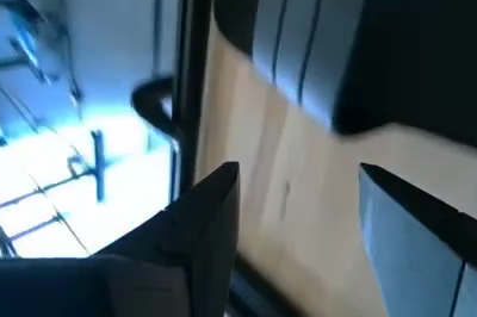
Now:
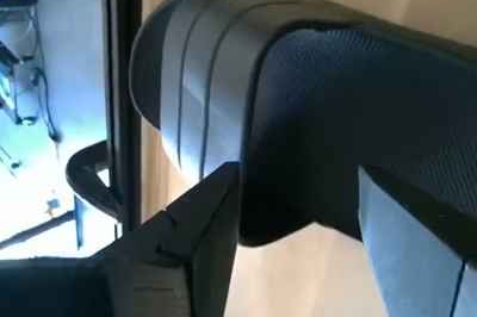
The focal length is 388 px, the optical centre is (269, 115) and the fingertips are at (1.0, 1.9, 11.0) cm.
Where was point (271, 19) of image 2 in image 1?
out of view
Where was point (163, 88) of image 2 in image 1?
[260, 10]
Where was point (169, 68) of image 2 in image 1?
out of view
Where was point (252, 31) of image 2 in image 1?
out of view
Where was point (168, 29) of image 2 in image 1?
out of view
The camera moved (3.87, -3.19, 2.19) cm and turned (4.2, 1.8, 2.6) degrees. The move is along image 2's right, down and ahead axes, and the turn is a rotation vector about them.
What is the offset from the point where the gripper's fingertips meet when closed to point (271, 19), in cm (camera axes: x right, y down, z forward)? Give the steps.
Match in image 1: out of view, so can't triangulate
Depth ≈ 13.7 cm
Right of the camera = (x − centre x) × depth / focal length = (271 − 269) × 13.7 / 388 = 0.1 cm
Down from the camera = (y − centre y) × depth / focal length = (19 − 115) × 13.7 / 388 = -3.4 cm
Offset = (right, down, depth) − fingertips = (0.1, -3.4, 13.7) − (1.0, 1.9, 11.0) = (-0.9, -5.3, 2.7) cm
Is that point where the fingertips would close? no
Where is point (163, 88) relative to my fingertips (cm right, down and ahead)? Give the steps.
Match in image 1: (260, 10)
Lens distortion: small
With the camera's turn undone = (260, 10) rotated by (-4.2, -1.8, -2.6) degrees = (244, 41)
Shift in x = 244 − 163 = 81 px
Pixels from centre = 244 − 269 = -25 px
Depth = (focal length × move right − pixels from centre × move ahead) / shift = (388 × 3.87 − (-25) × 2.19) / 81 = (1501.56 − (-54.75)) / 81 = 1556.31 / 81 = 19.2 cm
Right of the camera = (x − centre x) × depth / focal length = (163 − 269) × 19.2 / 388 = -5.2 cm
Down from the camera = (y − centre y) × depth / focal length = (88 − 115) × 19.2 / 388 = -1.3 cm
Offset = (right, down, depth) − fingertips = (-5.2, -1.3, 19.2) − (1.0, 1.9, 11.0) = (-6.2, -3.2, 8.2) cm
Is that point where the fingertips would close? no
